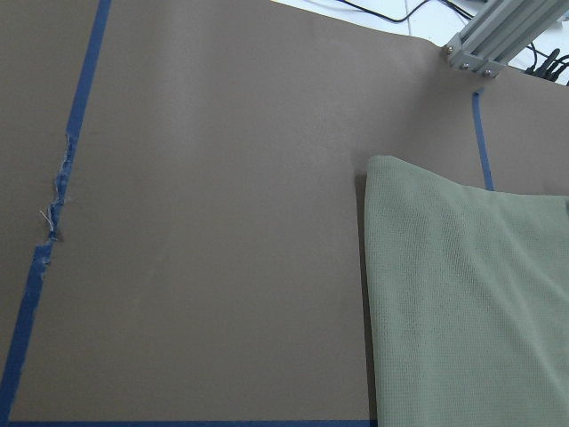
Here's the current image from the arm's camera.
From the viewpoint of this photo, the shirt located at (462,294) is 37.3 cm away.
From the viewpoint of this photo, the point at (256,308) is 31.1 cm away.
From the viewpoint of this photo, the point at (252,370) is 29.4 cm away.
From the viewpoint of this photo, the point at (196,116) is 35.6 cm away.
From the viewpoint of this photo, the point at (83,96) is 33.1 cm away.
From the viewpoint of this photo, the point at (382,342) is 33.0 cm away.
